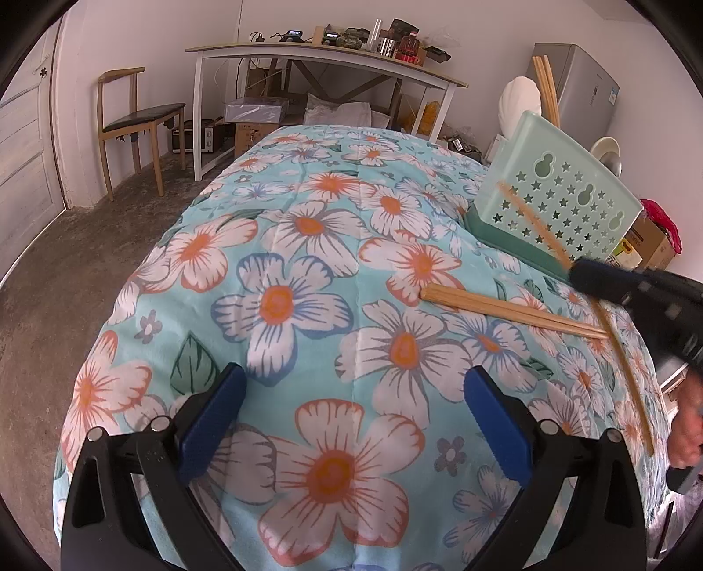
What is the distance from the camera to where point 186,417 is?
0.221 feet

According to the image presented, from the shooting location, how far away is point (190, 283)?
4.70 inches

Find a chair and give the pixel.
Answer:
(132, 119)

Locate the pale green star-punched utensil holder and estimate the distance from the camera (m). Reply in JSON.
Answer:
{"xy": [558, 207], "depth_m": 0.189}

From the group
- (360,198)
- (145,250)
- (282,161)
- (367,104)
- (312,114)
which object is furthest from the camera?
(367,104)

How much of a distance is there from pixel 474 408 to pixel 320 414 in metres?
0.062

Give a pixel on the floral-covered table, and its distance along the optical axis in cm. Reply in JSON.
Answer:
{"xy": [308, 264], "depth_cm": 14.4}

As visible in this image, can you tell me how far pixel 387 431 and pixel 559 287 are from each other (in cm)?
24.2

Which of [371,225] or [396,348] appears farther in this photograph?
[371,225]

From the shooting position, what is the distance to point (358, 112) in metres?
1.297

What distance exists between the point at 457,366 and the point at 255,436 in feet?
0.319

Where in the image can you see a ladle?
(606, 149)

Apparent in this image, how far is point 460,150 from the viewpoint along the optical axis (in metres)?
1.728

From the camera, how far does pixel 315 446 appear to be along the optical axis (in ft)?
0.287

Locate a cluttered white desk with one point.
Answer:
[334,57]

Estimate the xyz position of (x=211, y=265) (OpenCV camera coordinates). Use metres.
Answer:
(-0.073, -0.016, 0.127)

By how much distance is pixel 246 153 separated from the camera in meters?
0.284

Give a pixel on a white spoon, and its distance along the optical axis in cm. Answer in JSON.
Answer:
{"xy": [521, 106], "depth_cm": 15.4}

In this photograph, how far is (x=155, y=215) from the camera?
88.5 cm

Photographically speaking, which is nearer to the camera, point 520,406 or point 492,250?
point 520,406

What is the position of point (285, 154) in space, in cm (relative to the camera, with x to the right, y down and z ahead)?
(-7.4, -15.8, 26.7)

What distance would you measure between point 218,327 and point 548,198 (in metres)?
0.274

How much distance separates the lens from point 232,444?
0.080 metres
